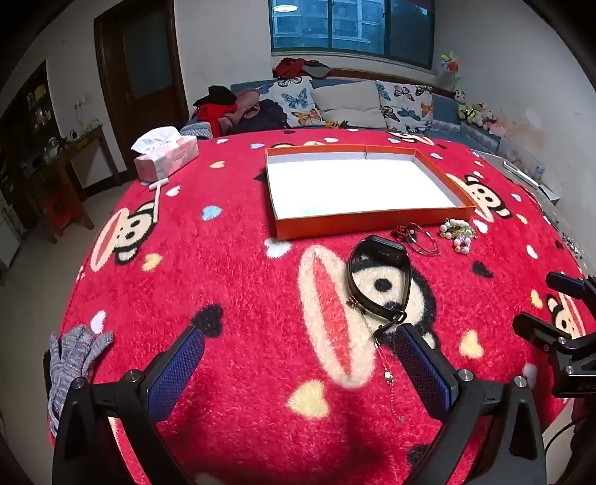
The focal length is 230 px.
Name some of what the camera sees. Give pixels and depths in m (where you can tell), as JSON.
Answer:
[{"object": "white stick", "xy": [158, 194], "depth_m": 0.336}, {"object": "black wristband", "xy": [378, 278], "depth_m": 0.219}, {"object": "grey knit glove", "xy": [71, 362]}, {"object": "orange tray", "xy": [358, 223], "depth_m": 0.253}, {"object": "fine chain", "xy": [386, 368]}, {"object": "pink tissue box", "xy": [166, 155], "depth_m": 0.352}]

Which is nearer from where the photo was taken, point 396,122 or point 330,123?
point 330,123

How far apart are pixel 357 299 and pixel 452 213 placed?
0.202 m

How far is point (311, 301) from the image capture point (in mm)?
205

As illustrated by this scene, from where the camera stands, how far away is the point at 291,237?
0.824ft

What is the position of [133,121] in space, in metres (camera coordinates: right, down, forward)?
(-1.706, -1.418, 1.580)

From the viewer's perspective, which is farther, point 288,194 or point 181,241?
point 288,194

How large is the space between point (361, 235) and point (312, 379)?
0.169 metres

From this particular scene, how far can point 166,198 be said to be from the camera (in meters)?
0.333

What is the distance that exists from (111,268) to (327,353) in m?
0.294

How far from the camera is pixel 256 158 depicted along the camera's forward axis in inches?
15.97

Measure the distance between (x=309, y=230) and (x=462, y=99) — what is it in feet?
9.107

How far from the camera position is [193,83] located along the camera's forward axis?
1401 millimetres

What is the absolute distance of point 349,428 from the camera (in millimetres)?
131

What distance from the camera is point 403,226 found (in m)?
0.253

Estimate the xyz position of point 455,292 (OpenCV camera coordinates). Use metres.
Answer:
(0.168, 0.036, 0.202)

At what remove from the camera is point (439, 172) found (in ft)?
1.095

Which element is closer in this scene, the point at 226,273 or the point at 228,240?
the point at 226,273
